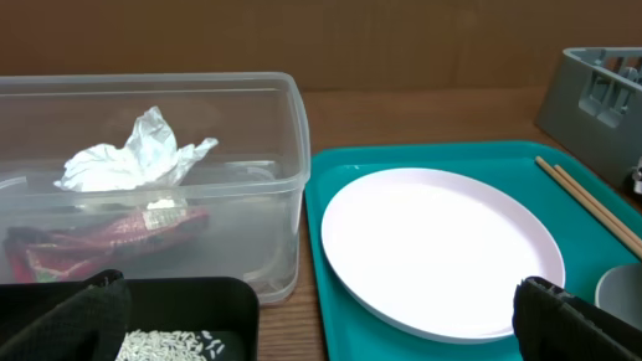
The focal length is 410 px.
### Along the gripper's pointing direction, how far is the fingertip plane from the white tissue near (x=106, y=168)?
The forward distance from the fingertips along the tool axis to the white tissue near (x=106, y=168) is 0.227 meters.

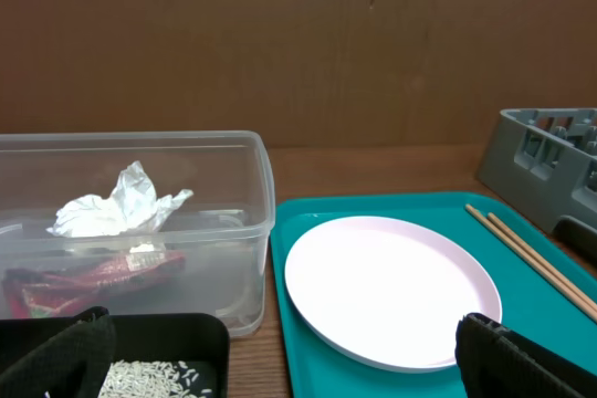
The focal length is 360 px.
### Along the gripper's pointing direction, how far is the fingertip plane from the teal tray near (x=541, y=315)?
The forward distance from the fingertips along the tool axis to the teal tray near (x=541, y=315) is 0.171 meters.

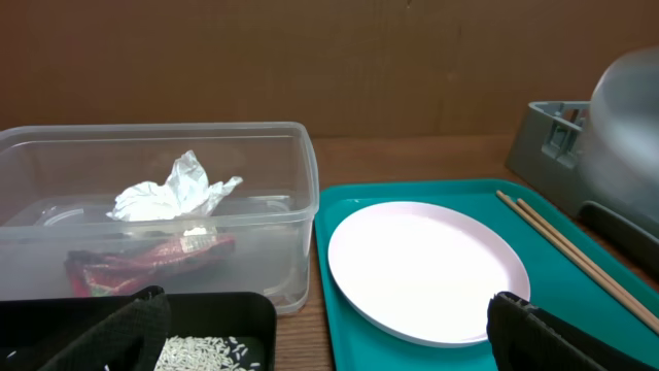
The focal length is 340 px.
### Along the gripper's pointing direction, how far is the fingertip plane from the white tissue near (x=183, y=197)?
The forward distance from the fingertips along the tool axis to the white tissue near (x=183, y=197) is 0.233 meters.

